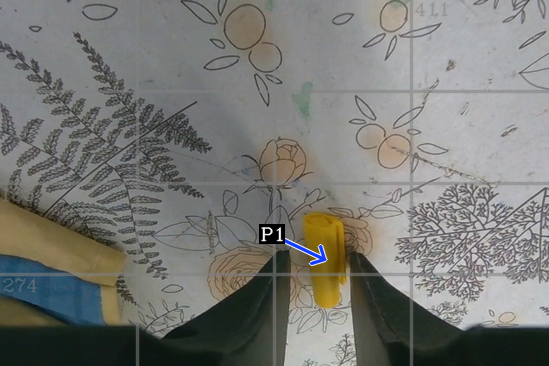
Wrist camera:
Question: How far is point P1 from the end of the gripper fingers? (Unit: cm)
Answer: 0.6 cm away.

